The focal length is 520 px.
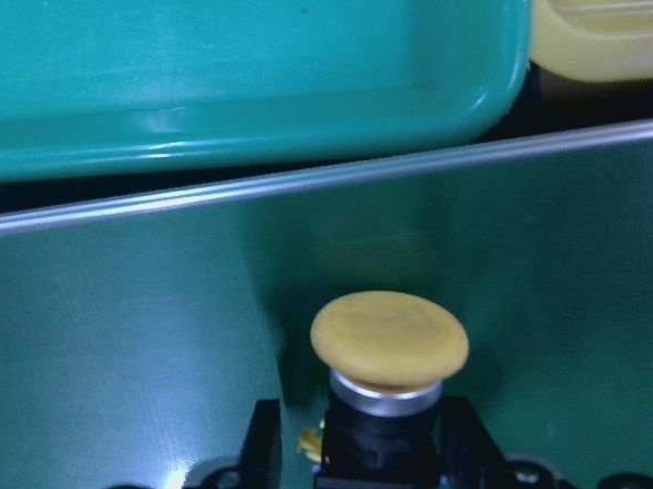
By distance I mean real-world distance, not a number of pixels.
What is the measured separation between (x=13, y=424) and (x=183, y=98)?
12.3 cm

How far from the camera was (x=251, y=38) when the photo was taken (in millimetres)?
186

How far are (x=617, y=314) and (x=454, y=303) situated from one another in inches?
1.77

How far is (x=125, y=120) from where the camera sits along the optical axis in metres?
0.189

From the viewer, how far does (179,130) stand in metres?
0.178

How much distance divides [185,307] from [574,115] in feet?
0.494

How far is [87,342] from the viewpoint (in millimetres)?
151

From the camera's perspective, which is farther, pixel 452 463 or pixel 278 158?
pixel 278 158

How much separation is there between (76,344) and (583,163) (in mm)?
148

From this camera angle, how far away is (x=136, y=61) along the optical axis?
0.622ft

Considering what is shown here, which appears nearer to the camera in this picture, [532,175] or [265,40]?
[532,175]

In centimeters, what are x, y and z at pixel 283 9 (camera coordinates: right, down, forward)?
(-1.5, -8.3, 18.2)

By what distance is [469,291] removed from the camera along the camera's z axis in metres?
0.143

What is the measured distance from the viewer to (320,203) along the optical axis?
137 millimetres

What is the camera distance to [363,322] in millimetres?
129

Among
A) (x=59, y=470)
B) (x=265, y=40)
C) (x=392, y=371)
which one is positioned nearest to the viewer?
(x=392, y=371)

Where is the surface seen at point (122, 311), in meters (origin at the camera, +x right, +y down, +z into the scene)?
(-0.059, 0.019, 0.148)

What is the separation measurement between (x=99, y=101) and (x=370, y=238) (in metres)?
0.123

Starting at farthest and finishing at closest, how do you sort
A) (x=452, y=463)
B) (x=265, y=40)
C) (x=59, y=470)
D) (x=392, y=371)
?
1. (x=265, y=40)
2. (x=59, y=470)
3. (x=452, y=463)
4. (x=392, y=371)

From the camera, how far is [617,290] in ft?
0.464

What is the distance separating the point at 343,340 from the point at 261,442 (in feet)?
0.110

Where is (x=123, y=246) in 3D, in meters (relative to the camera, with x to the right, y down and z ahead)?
(-0.056, 0.001, 0.142)

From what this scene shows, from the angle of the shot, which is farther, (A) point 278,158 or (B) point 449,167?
(A) point 278,158
